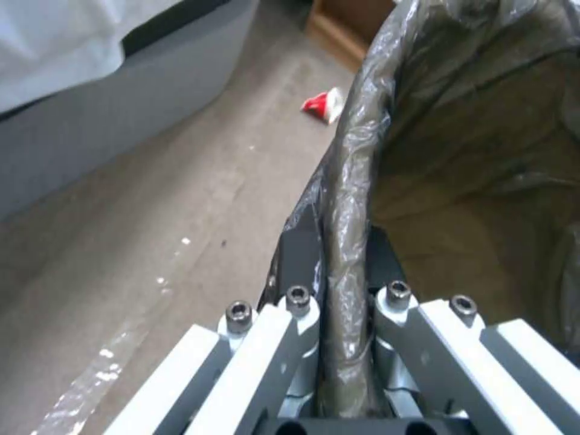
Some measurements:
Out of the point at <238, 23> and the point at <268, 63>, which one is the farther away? point at <268, 63>
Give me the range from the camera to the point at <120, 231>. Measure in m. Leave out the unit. 0.501
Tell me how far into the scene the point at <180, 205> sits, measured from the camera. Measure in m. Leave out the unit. 0.586
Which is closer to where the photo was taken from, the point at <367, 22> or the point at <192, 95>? point at <192, 95>
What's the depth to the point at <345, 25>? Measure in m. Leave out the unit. 1.376
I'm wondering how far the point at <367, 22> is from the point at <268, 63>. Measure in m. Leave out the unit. 0.615
